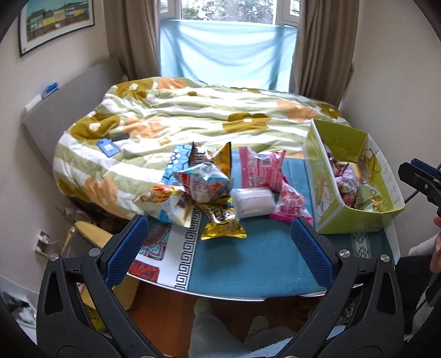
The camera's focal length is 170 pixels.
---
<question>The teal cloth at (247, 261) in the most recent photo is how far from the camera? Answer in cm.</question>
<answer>28.4 cm.</answer>
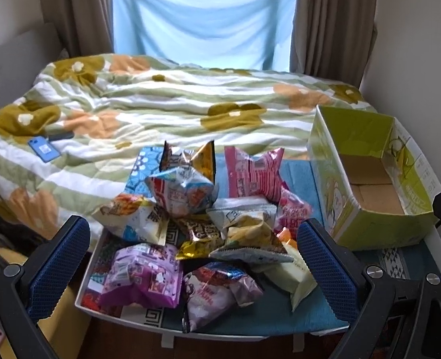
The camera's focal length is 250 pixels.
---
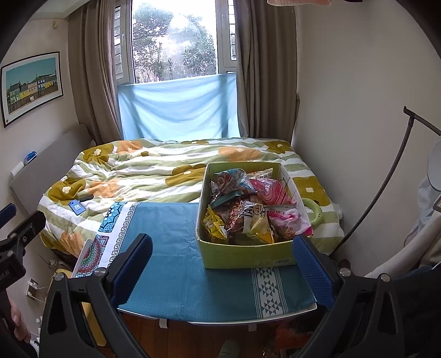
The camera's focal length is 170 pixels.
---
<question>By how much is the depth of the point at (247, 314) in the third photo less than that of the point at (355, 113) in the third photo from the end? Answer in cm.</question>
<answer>67.0 cm.</answer>
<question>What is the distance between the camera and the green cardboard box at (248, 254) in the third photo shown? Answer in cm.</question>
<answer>30.4 cm.</answer>
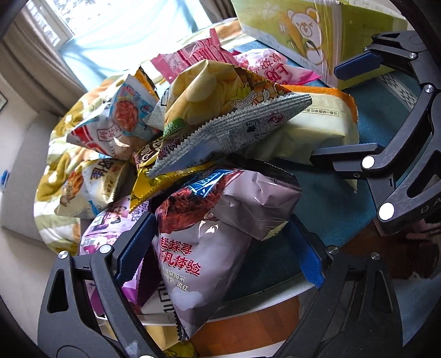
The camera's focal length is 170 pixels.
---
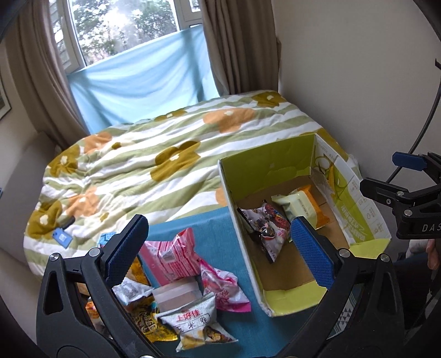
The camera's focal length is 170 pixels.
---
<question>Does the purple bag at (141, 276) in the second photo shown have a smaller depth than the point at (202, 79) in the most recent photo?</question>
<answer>Yes.</answer>
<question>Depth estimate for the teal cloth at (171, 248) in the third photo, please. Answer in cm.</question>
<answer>41.8 cm.</answer>
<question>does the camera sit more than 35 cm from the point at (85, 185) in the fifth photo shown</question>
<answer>Yes.</answer>
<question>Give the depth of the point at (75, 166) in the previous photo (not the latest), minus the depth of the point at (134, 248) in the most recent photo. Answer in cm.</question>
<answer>49.7 cm.</answer>
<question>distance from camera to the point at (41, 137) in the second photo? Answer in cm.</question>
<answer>73.2 cm.</answer>
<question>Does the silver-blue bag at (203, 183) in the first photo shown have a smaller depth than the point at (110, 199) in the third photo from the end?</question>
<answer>Yes.</answer>
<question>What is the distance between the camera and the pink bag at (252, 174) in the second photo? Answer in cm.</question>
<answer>42.0 cm.</answer>
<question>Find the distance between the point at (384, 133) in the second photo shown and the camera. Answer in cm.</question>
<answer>51.1 cm.</answer>
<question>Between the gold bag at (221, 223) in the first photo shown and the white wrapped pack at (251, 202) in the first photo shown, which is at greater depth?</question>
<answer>The white wrapped pack.</answer>
